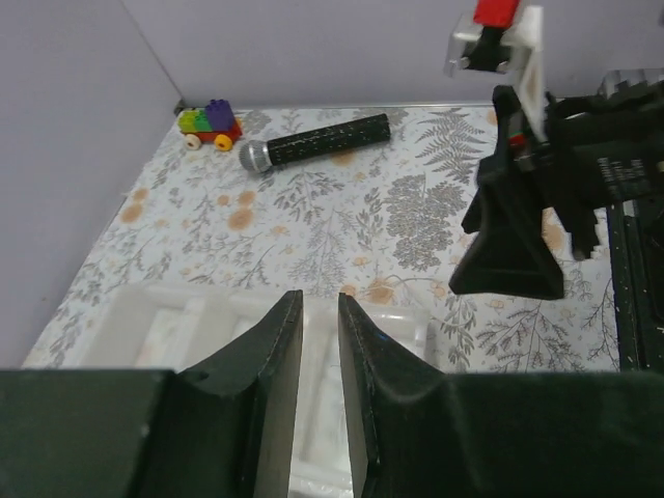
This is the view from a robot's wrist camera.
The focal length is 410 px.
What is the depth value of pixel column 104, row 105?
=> 26 in, roughly.
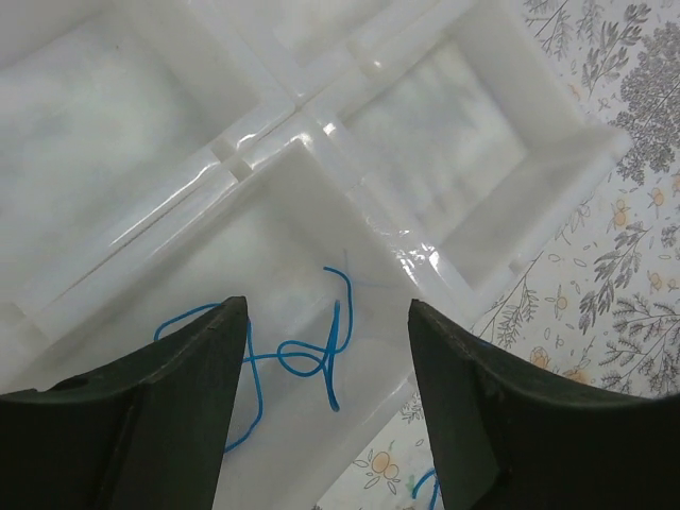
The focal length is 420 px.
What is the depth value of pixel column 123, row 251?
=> 6 in, roughly.
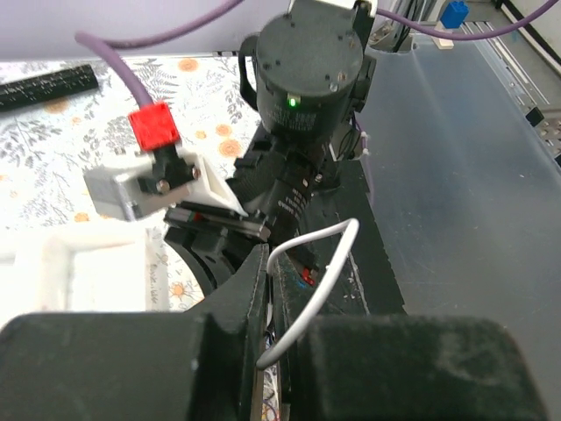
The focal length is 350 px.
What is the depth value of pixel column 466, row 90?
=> 27 in, roughly.
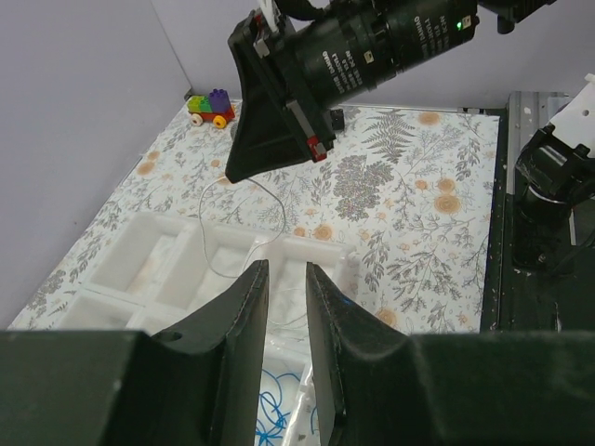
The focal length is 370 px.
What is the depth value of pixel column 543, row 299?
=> 18 in, roughly.
